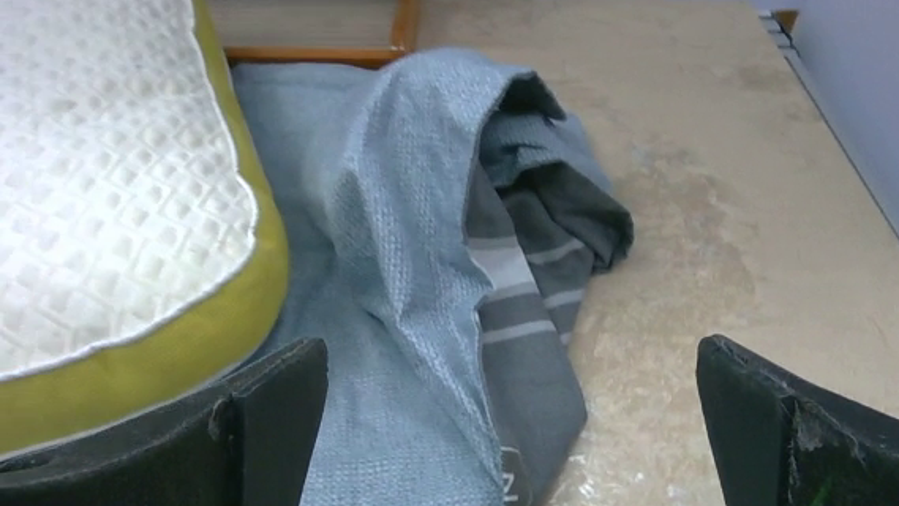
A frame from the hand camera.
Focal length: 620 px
Q1. The pillow @ (146, 245) — left of the gripper or not? True or false?
A1. true

Q2. Still short of the pillow @ (146, 245) after the jaws advance 0.2 meters straight ahead? True or false?
A2. false

